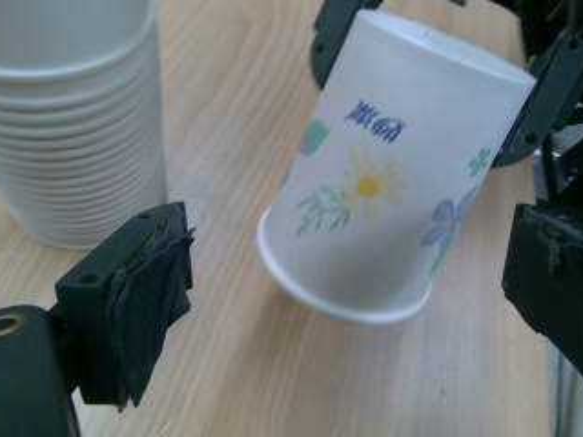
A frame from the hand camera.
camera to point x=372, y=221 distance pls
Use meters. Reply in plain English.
From the viewpoint of this photo, point x=372, y=221 is 0.105 meters away.

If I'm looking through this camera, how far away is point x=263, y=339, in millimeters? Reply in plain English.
Point x=263, y=339 lies at roughly 187 millimeters from the camera.

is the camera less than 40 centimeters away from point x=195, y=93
yes

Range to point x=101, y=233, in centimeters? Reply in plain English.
Along the camera's viewing axis, point x=101, y=233 is 18.3 centimeters out.

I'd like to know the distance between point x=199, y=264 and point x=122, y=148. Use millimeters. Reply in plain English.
The straight-line distance between point x=199, y=264 and point x=122, y=148 is 73 millimeters.

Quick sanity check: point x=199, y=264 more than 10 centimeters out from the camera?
yes

